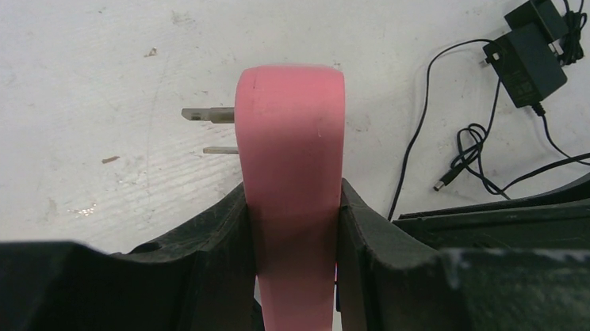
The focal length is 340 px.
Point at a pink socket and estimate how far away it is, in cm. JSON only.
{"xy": [293, 150], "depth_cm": 9.5}
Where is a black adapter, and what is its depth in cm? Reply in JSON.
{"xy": [530, 62], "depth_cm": 32.4}
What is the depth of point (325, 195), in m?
0.10
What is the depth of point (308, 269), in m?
0.12
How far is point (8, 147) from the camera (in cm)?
25.1
